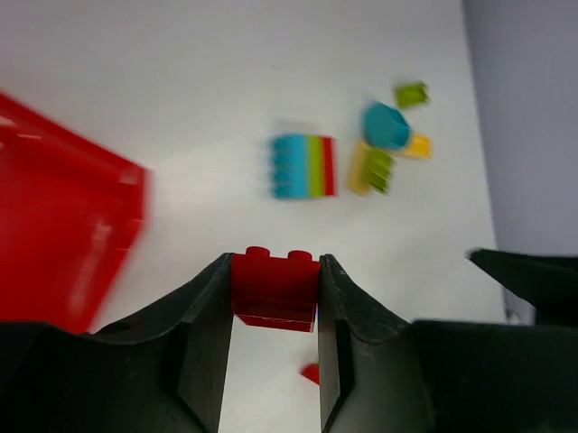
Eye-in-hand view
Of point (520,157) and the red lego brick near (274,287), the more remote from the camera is point (520,157).
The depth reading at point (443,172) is 0.563 meters.
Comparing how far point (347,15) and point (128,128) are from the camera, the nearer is point (128,128).
